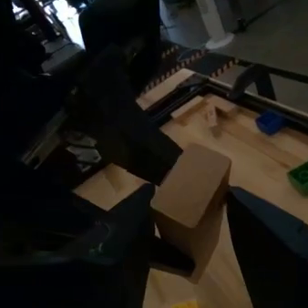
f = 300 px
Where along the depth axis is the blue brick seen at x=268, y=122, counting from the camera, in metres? 0.485 metres
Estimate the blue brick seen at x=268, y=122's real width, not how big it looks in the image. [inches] 1.6 inches
